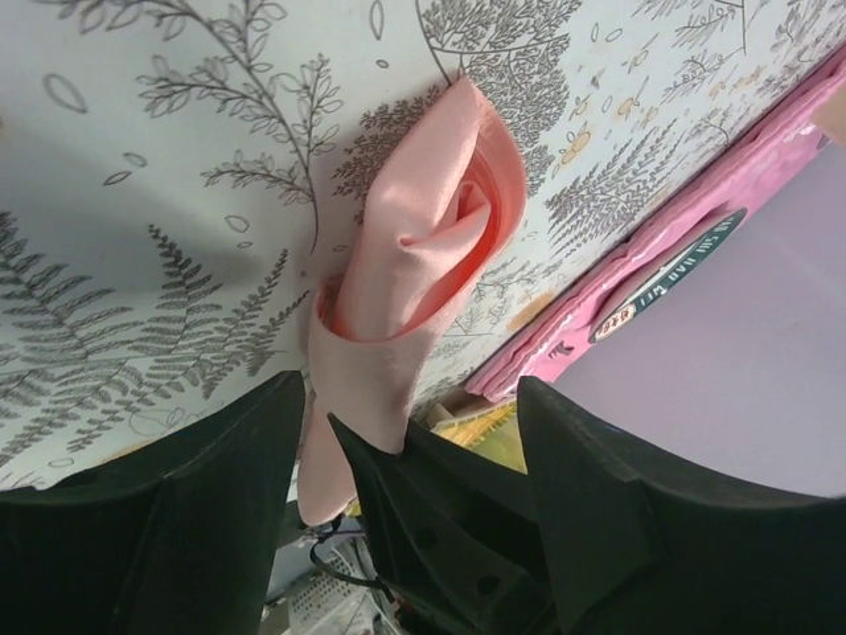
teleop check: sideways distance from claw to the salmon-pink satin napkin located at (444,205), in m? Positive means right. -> +0.010
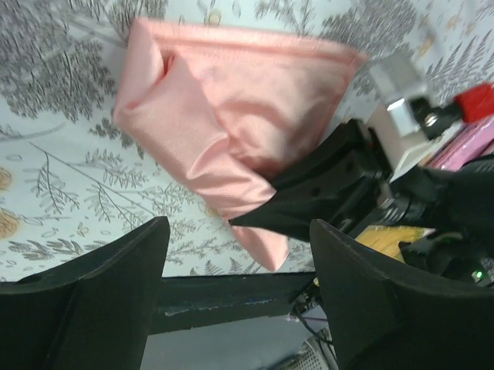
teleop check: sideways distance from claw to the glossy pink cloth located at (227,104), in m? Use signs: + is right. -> -0.009
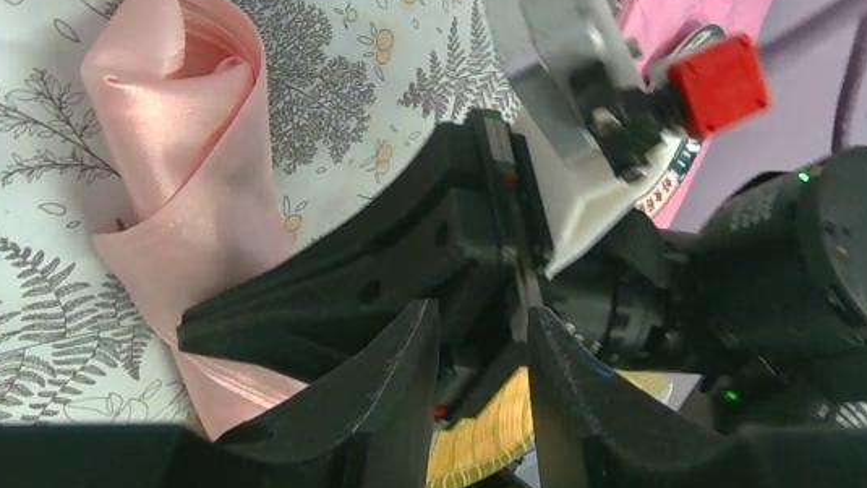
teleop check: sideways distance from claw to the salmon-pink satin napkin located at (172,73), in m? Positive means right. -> -0.097
